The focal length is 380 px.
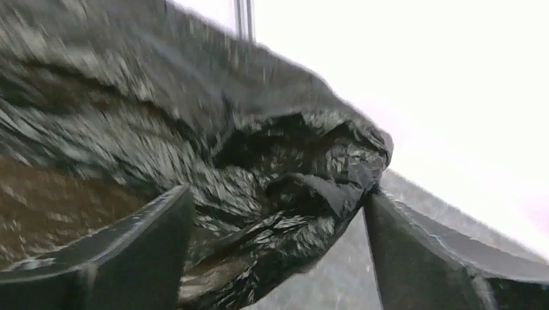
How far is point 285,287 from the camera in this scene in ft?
1.622

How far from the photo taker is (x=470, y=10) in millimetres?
476

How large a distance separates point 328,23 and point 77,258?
2.099 ft

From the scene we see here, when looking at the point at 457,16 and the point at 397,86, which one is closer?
the point at 457,16

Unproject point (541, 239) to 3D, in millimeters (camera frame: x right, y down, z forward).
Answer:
(380, 120, 533)

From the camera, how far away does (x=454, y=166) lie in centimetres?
59.4

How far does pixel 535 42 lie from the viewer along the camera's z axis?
440 millimetres

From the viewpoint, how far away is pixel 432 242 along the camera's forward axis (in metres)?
0.089

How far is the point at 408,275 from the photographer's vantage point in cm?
10.1

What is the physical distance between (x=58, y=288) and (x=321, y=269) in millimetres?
480

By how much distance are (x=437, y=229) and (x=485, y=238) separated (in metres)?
0.530

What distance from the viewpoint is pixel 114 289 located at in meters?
0.083

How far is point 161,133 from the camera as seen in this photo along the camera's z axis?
0.585 ft

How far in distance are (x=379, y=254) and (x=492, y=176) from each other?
1.674ft

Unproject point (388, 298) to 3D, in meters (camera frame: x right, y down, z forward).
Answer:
(0.036, 0.045, 0.120)

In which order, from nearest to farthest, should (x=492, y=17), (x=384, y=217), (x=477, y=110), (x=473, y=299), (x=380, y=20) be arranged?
(x=473, y=299)
(x=384, y=217)
(x=492, y=17)
(x=477, y=110)
(x=380, y=20)

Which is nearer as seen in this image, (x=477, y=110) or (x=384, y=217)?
(x=384, y=217)

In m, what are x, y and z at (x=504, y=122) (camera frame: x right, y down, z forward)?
(0.311, -0.044, 0.507)

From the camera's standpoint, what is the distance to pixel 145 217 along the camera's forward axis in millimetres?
109

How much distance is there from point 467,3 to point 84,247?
529 mm

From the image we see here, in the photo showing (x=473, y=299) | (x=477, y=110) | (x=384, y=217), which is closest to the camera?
(x=473, y=299)

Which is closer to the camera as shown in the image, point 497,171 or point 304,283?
point 304,283
